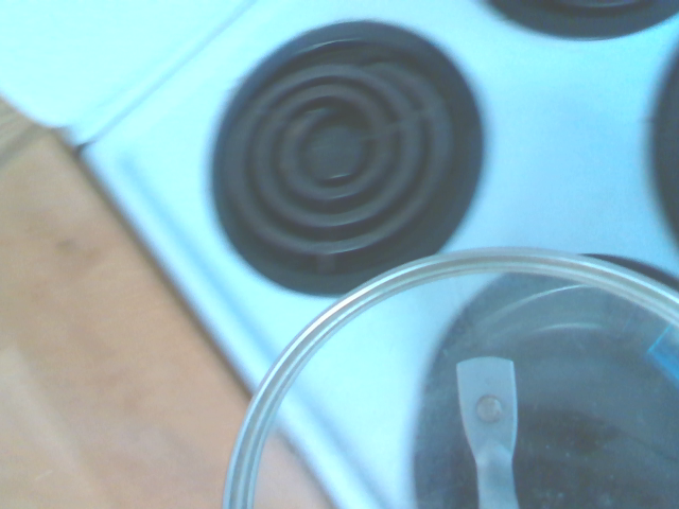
The real-world distance between the point at (536,205) and the point at (199,413) is approximately 24.4 centimeters.
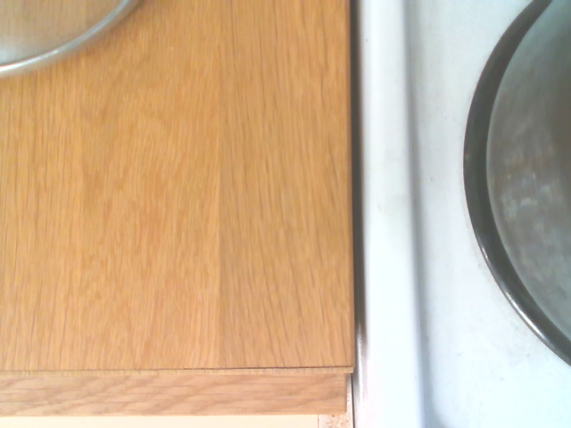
The real-world distance between the point at (70,104) and the point at (158,33) is approximately 4.4 centimeters.
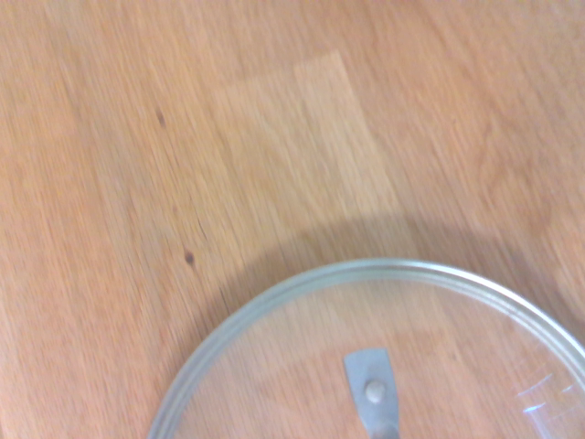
The real-world distance between the point at (472,89) and the point at (186,355) is approximately 14.9 centimeters.
